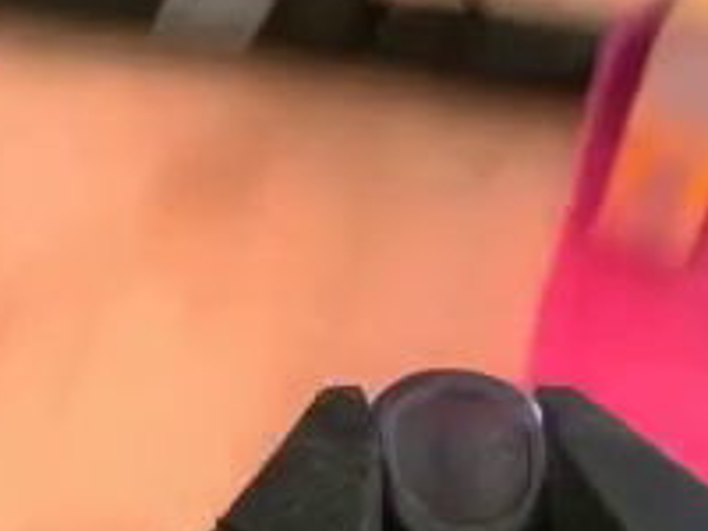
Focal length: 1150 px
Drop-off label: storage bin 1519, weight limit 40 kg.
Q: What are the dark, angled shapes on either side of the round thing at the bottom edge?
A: Your gripper's fingers
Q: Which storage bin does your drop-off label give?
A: The label gives storage bin 1519.
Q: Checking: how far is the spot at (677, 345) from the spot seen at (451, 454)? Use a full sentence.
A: The spot at (677, 345) and the spot seen at (451, 454) sit about 376mm from each other.
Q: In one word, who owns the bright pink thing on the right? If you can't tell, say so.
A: Unknown
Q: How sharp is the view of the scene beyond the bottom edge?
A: It is very blurry, with soft edges and little fine detail.
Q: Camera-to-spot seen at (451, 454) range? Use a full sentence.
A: The spot seen at (451, 454) has a depth from the camera of 94mm.
